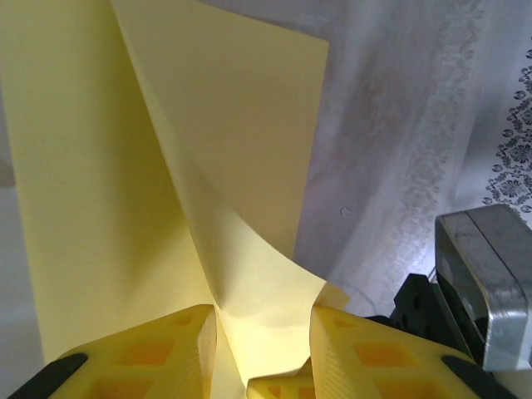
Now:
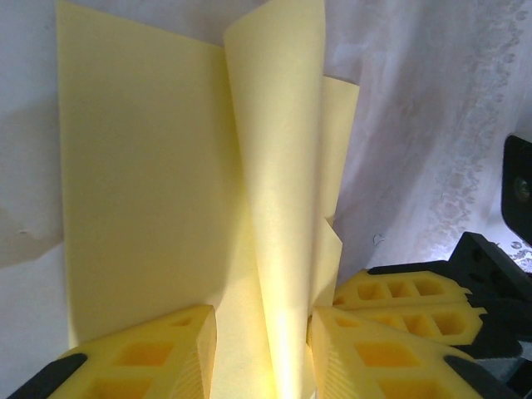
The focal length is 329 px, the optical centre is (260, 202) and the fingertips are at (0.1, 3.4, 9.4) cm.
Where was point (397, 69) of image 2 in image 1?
[360, 46]
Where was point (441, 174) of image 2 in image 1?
[407, 161]
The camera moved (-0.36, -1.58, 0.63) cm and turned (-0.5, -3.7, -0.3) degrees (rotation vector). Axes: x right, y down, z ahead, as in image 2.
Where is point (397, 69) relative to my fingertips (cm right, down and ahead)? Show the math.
Same point in image 1: (360, 46)
Lens distortion: small
Without the rotation = (360, 46) rotated by (0.5, 3.7, 0.3) degrees = (385, 40)
Parallax in y = 40 - 69 = -29 px
Pixels from centre = 40 - 202 = -162 px
Depth = (focal length × move down - pixels from centre × move ahead) / parallax = (329 × (-1.58) - (-162) × 0.63) / (-29) = (-519.82 - (-102.06)) / (-29) = -417.76 / (-29) = 14.4 cm
Right of the camera = (x - centre x) × depth / focal length = (397 - 260) × 14.4 / 329 = 6.0 cm
Down from the camera = (y - centre y) × depth / focal length = (69 - 202) × 14.4 / 329 = -5.8 cm
From the fingertips = (right, down, depth) - fingertips = (6.0, -5.8, 14.4) - (0.1, 3.4, 9.4) = (5.9, -9.2, 5.0) cm
Between the fingers? no
